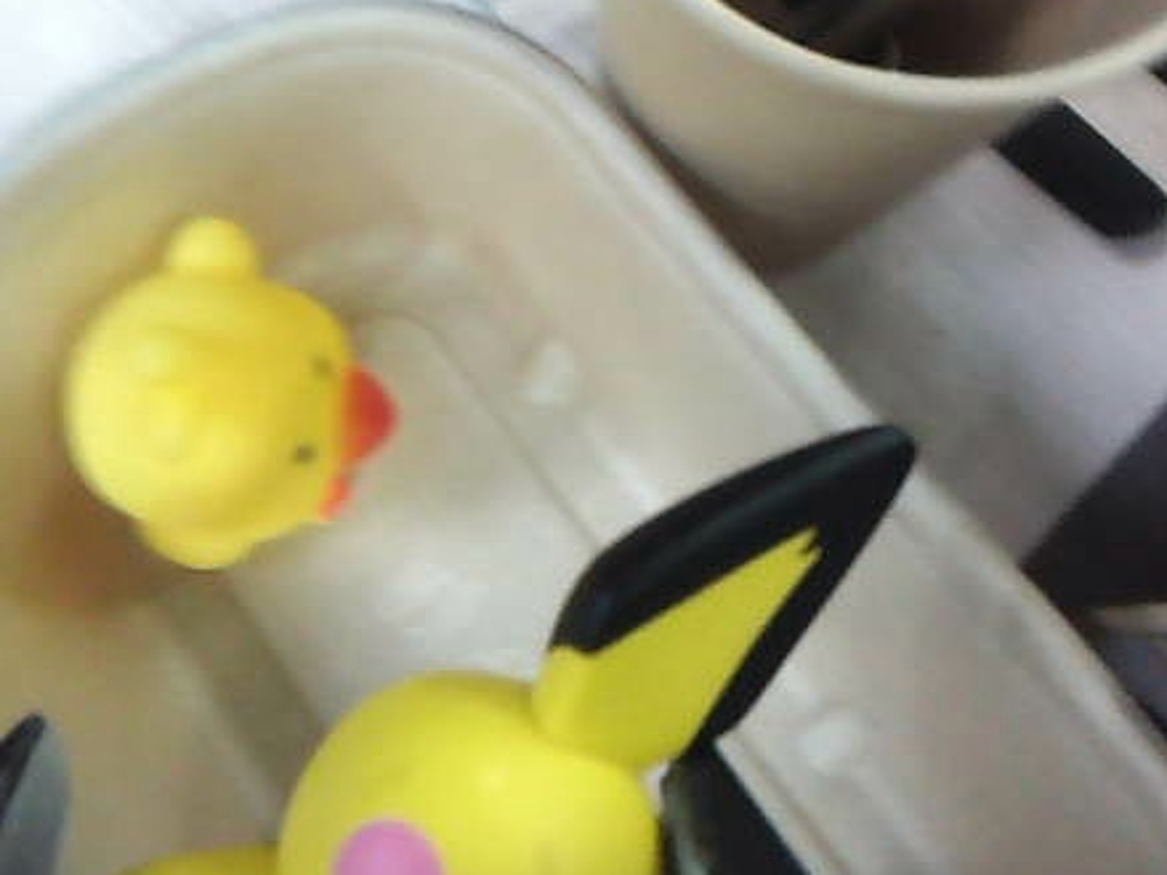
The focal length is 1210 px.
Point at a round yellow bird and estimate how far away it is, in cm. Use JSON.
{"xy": [485, 799], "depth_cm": 7.8}
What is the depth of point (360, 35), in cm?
16.1
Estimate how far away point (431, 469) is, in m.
0.19
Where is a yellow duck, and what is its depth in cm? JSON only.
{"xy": [216, 394], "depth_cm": 14.5}
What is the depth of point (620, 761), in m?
0.09
